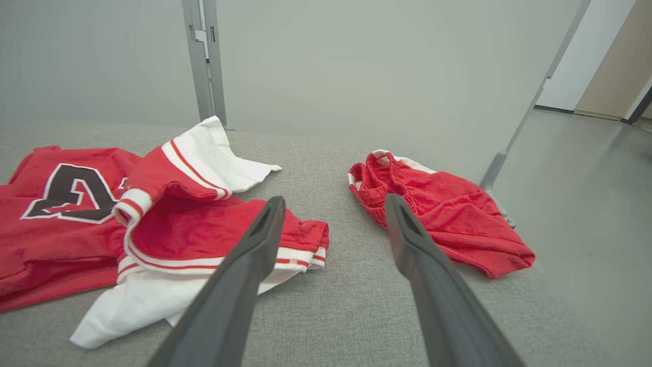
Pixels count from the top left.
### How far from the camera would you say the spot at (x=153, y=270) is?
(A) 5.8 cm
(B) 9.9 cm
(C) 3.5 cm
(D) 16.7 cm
(D)

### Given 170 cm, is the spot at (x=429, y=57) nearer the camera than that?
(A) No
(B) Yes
(B)

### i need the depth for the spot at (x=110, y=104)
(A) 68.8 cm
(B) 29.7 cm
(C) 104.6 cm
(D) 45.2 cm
(A)

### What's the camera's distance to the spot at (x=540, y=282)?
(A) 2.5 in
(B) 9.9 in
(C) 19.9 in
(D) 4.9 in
(B)

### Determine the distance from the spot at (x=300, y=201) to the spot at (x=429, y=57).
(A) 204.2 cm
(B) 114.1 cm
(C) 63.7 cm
(C)

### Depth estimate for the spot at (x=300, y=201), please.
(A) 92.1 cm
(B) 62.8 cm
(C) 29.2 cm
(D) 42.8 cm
(C)

